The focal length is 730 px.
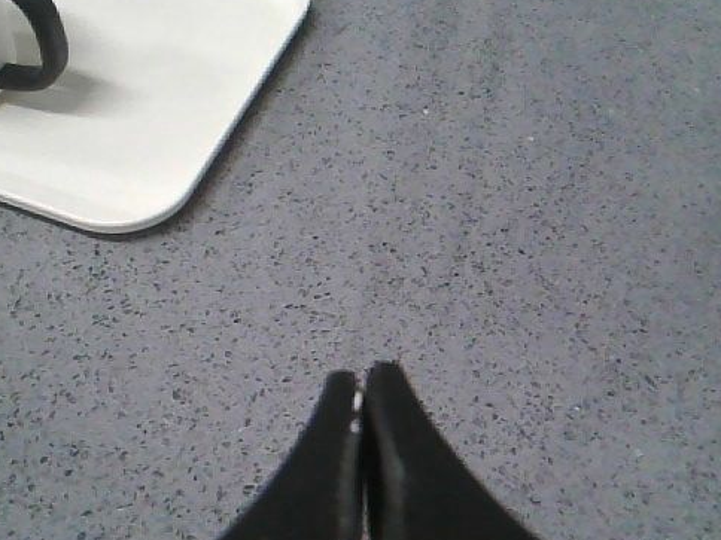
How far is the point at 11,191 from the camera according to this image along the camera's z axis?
1.081ft

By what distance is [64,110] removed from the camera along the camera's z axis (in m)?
0.365

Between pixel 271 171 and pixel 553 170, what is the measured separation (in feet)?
0.481

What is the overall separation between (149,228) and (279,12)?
0.576 ft

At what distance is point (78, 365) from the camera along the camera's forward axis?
287 millimetres

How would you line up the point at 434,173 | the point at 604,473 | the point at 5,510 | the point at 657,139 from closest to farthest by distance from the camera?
the point at 5,510
the point at 604,473
the point at 434,173
the point at 657,139

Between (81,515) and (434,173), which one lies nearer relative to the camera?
(81,515)

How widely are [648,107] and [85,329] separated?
0.325 m

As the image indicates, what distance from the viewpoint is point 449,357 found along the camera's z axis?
308mm

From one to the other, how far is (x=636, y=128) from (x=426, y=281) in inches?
6.73

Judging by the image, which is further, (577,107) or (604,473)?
(577,107)

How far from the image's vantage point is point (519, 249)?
0.348m

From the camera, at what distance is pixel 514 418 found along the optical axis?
29.6cm

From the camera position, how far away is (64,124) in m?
0.359

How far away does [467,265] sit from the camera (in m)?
0.338

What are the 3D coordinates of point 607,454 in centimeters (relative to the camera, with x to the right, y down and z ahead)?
(9.6, 7.1, 29.2)

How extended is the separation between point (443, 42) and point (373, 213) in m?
0.147

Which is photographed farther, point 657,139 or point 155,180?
point 657,139

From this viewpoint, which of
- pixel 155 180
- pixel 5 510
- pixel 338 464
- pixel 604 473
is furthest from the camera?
pixel 155 180

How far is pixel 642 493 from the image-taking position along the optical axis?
0.932 feet

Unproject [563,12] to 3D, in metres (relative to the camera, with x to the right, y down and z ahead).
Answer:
(0.132, -0.167, 0.470)

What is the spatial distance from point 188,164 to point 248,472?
0.505 ft

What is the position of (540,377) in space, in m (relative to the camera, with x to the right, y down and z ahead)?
(0.074, 0.044, 0.308)
